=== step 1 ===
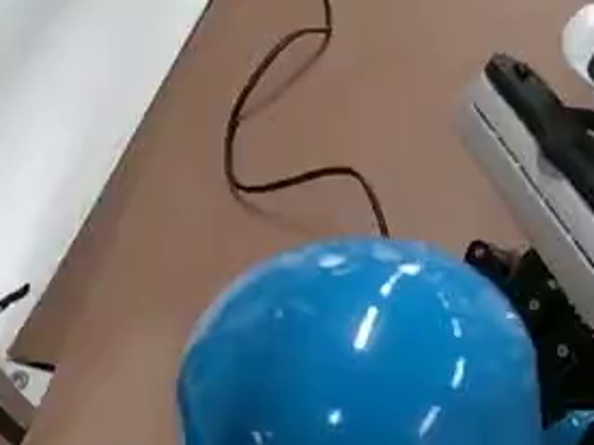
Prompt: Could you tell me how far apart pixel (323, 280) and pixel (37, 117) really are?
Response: 21.8 inches

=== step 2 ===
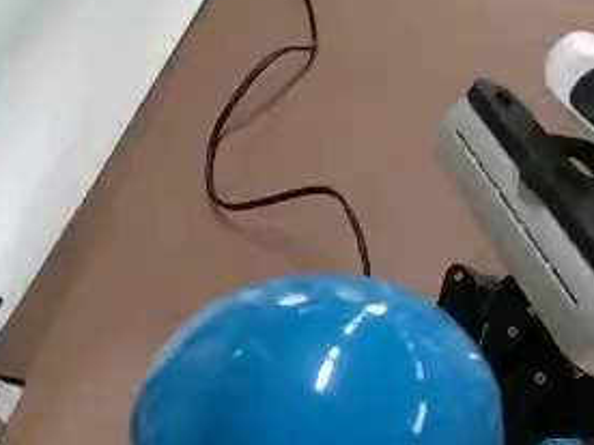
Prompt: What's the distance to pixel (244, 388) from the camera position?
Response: 4.1 inches

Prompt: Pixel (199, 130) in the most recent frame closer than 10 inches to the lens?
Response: nope

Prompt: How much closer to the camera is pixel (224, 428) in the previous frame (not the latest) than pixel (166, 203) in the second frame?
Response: 17.7 inches

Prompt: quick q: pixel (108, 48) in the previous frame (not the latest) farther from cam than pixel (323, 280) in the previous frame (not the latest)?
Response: yep

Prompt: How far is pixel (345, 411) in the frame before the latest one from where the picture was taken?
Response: 4.4 inches

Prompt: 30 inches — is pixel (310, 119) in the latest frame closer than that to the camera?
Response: yep

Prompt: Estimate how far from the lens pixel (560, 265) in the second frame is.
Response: 9.6 inches

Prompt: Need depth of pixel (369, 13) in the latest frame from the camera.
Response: 26.2 inches

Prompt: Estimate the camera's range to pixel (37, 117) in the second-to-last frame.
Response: 25.0 inches

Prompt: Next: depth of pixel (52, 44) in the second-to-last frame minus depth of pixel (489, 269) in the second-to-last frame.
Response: 11.8 inches

